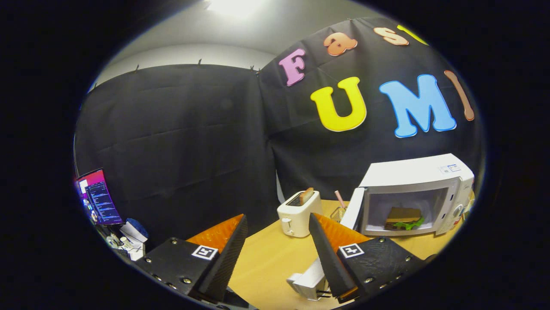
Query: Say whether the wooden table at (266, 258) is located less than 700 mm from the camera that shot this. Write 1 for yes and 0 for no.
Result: 1
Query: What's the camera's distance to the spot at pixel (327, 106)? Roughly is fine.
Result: ~72 cm
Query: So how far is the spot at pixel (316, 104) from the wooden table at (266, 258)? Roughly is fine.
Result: ~93 cm
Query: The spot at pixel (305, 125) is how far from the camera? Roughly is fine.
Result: ~86 cm
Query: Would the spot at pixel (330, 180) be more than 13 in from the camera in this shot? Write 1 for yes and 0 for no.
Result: 1
